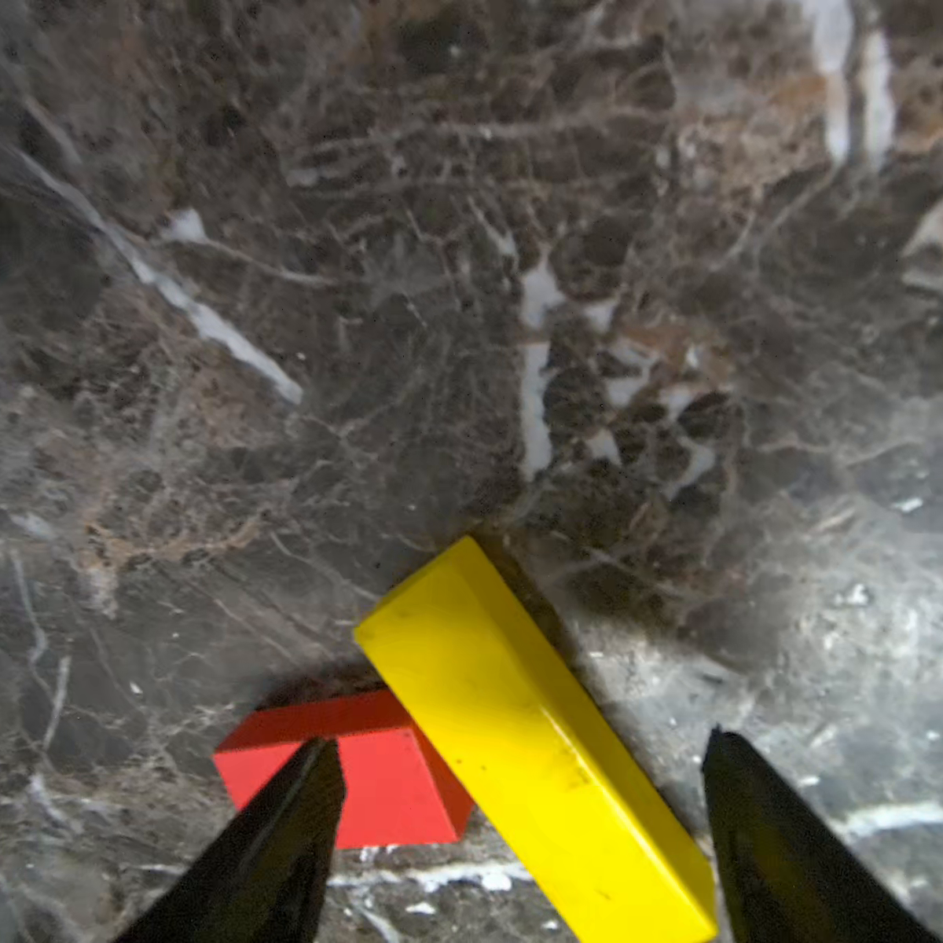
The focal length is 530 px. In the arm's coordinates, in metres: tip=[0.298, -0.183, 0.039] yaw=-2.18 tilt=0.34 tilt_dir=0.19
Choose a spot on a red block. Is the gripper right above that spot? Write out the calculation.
Red block: at (409, 803)
Where the gripper would land: (524, 728)
Offset right in the image ≈ -0.026 m
Offset up in the image ≈ -0.026 m
Image right, in the arm's axes = (cos(yaw), sin(yaw)) = (cos(-2.18), sin(-2.18)) = (-0.572, -0.820)
Image up, in the arm's axes = (-sin(yaw), cos(yaw)) = (0.820, -0.572)
Move = offset right × image right + offset up × image up = -0.026 × (-0.572, -0.820) + (-0.026) × (0.820, -0.572) = (-0.006, 0.036) m
New position = tip + move = (0.298, -0.183) + (-0.006, 0.036) = (0.292, -0.147) m
Length of the move = √((-0.006)² + 0.036²) = 0.036 m
Lined up (within 0.02 m)? 0.036 ≥ 0.02, so no
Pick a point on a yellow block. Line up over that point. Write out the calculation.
Yellow block: at (456, 646)
Where the gripper would land: (524, 728)
Offset right in the image ≈ -0.013 m
Offset up in the image ≈ 0.014 m
Image right, in the arm's axes = (cos(yaw), sin(yaw)) = (cos(-2.18), sin(-2.18)) = (-0.572, -0.820)
Image up, in the arm's axes = (-sin(yaw), cos(yaw)) = (0.820, -0.572)
Move = offset right × image right + offset up × image up = -0.013 × (-0.572, -0.820) + 0.014 × (0.820, -0.572) = (0.019, 0.003) m
New position = tip + move = (0.298, -0.183) + (0.019, 0.003) = (0.317, -0.180) m
Length of the move = √(0.019² + 0.003²) = 0.019 m
Lined up before the move (within 0.02 m)? 0.019 < 0.02, so yes
